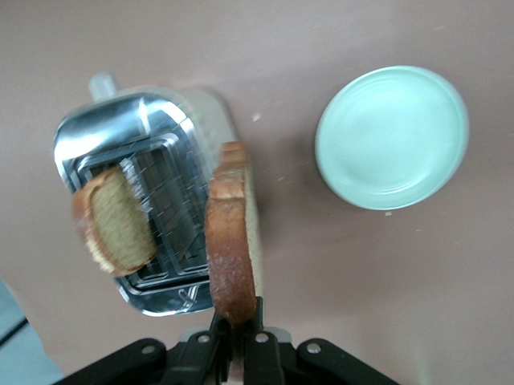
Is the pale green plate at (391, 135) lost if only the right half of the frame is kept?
no

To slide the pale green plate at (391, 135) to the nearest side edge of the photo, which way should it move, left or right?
right

